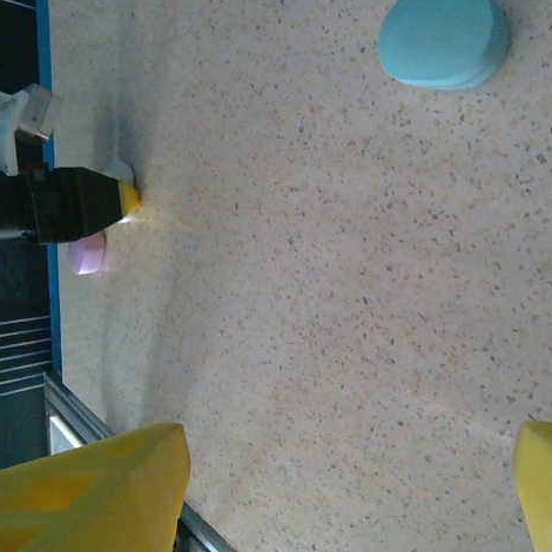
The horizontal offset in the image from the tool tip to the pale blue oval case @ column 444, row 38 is 4 centimetres to the right.
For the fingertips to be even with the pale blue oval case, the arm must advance 16 centimetres.
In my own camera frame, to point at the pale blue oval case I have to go up.
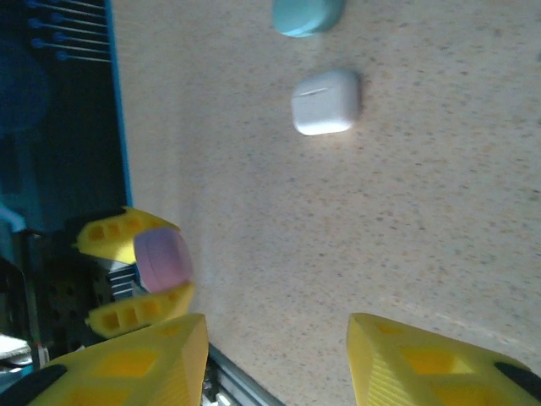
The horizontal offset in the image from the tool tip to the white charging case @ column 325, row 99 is 4 centimetres to the right.
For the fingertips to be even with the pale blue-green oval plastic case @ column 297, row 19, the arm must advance 22 centimetres.
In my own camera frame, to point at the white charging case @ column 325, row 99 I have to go up.
